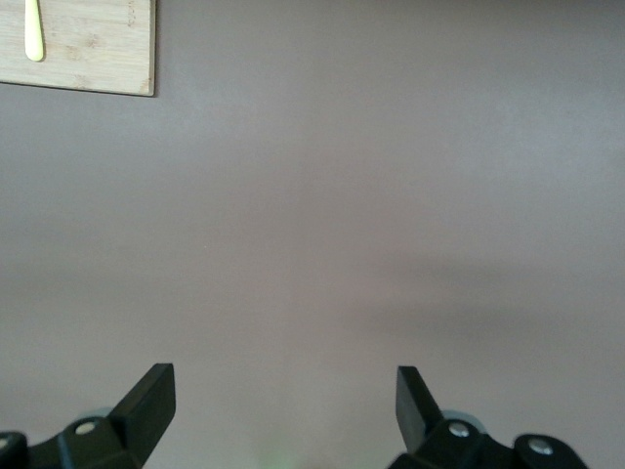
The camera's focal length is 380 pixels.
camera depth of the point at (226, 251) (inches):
23.5
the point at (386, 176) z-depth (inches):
22.5
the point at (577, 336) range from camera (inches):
24.3
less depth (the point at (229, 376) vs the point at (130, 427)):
point at (130, 427)
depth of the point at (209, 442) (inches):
26.2
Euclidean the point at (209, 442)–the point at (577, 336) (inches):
25.7
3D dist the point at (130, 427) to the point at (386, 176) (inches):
20.0
